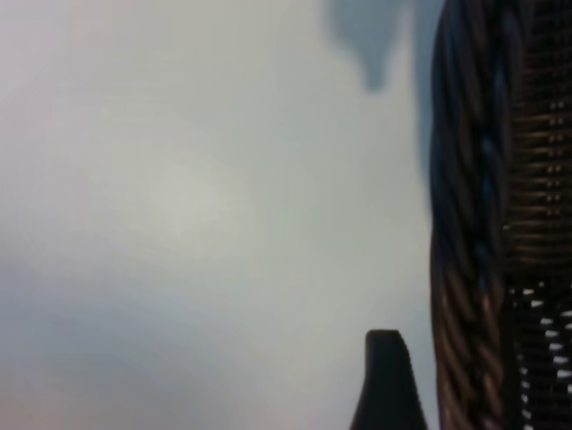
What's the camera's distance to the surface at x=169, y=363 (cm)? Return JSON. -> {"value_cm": 23.9}
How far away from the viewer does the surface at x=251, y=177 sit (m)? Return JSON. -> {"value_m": 0.206}
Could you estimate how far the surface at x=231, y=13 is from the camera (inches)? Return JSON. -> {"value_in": 7.2}
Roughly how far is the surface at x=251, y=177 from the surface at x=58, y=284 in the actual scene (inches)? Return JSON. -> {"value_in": 4.1}
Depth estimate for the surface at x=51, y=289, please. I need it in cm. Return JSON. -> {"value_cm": 22.6}
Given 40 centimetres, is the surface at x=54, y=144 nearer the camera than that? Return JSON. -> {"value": true}
